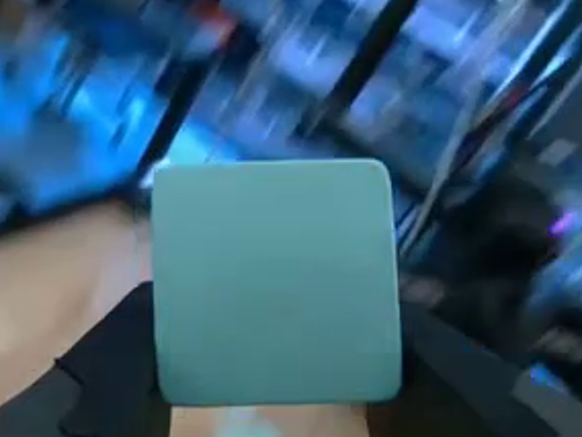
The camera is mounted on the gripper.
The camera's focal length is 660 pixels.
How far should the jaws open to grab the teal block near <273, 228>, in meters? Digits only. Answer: 0.030
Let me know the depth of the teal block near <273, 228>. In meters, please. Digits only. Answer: 0.084
